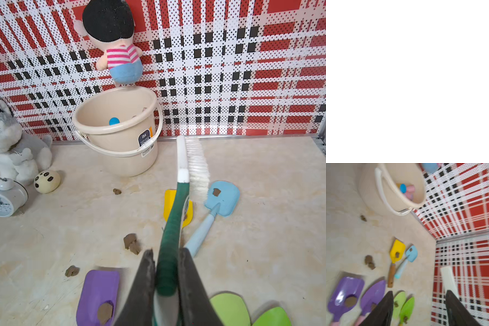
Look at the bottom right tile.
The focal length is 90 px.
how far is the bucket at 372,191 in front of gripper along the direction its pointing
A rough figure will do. 258 mm
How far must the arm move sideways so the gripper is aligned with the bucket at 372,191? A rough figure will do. 145 mm to the left
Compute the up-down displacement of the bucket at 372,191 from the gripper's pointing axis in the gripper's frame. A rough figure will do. 96 mm up
